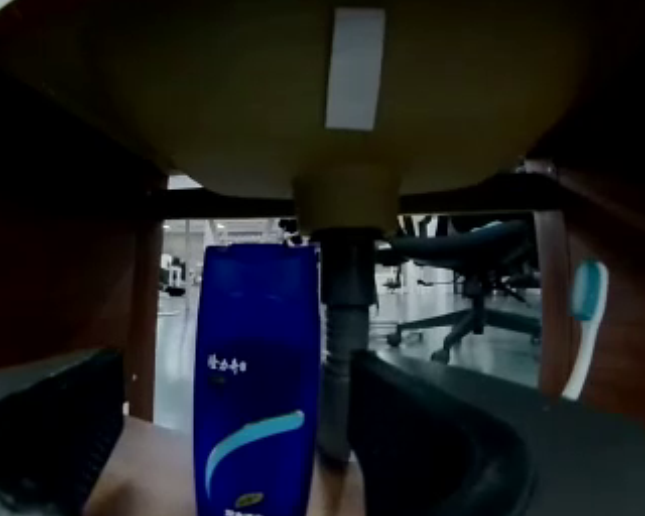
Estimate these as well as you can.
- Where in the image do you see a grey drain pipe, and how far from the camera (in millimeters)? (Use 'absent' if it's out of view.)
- (341, 335), 218 mm
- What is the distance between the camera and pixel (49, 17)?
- 60 mm
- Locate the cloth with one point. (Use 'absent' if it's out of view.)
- absent
